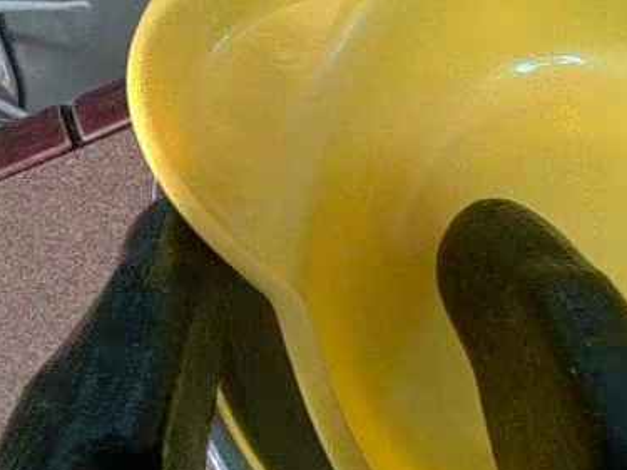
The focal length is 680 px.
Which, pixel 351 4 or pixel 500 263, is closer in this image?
pixel 500 263

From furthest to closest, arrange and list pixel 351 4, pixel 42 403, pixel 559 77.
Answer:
pixel 559 77, pixel 351 4, pixel 42 403

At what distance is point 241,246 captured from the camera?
82 millimetres

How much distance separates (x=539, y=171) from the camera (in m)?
0.129

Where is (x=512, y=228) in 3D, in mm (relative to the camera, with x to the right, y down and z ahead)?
(27, -1, 94)

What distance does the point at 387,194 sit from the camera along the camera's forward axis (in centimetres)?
11.8

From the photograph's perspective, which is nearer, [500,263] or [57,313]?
[500,263]

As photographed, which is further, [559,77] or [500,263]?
[559,77]

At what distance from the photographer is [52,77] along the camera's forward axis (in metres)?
0.314

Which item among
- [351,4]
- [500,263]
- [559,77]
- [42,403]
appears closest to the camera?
[42,403]

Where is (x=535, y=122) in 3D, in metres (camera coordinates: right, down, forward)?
(0.042, -0.022, 0.130)

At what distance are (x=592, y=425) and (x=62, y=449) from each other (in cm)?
4.7

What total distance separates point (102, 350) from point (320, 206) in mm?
50

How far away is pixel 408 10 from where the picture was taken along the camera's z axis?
11.2 cm

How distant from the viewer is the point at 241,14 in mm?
103

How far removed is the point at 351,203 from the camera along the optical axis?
113mm

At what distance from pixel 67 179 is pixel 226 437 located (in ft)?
0.244

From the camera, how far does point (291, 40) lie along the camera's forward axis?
0.106 meters

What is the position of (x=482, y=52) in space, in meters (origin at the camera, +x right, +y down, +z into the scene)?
(0.031, -0.034, 0.124)

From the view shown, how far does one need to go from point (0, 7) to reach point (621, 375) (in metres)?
0.332

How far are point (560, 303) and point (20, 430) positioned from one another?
5.5cm

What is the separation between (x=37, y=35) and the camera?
1.041 ft
